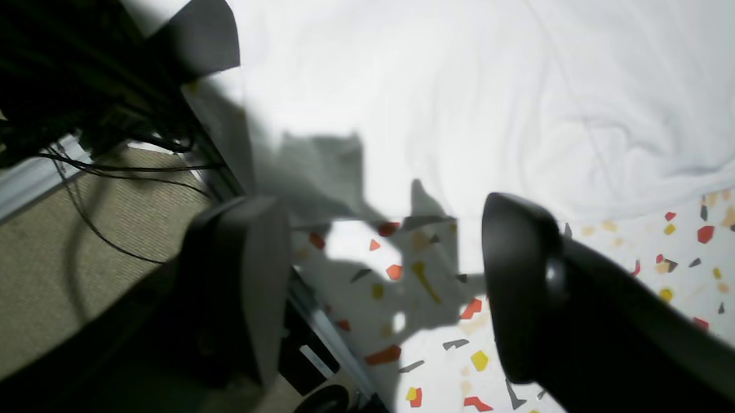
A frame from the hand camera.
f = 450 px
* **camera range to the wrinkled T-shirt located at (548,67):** 10.1 in
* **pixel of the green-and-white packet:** not in this picture
